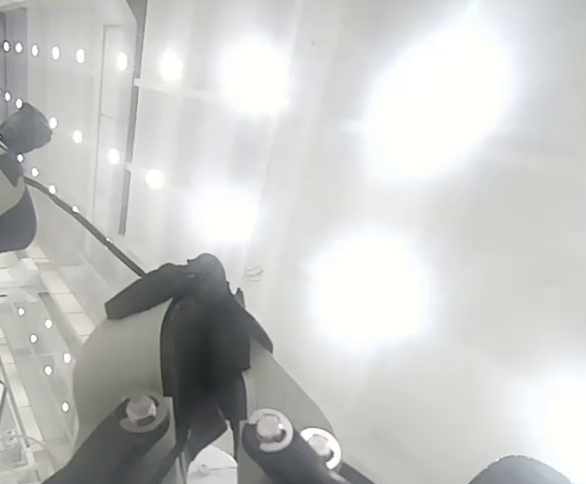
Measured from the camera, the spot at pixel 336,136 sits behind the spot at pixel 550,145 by 3.3 feet.
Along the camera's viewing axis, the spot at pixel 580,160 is 12.4 feet out.
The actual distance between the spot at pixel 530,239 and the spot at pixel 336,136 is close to 6.6 feet.
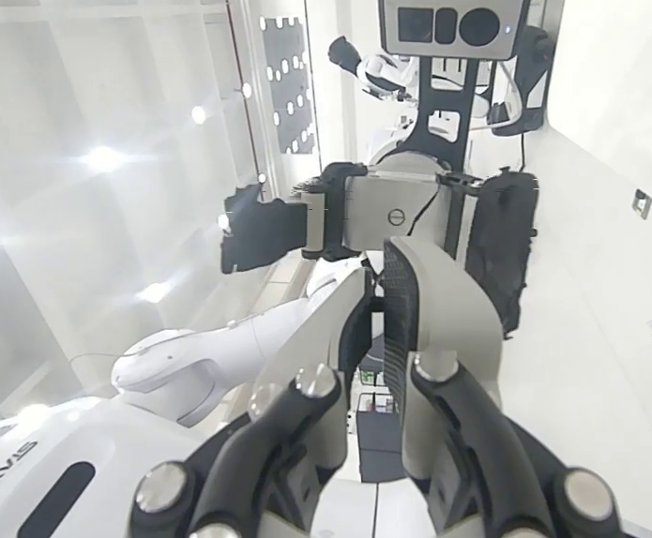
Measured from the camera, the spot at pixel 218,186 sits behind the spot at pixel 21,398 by 7.0 feet.
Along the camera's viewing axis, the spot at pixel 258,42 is 23.5 feet out.
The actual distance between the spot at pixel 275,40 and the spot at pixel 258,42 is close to 0.9 feet.
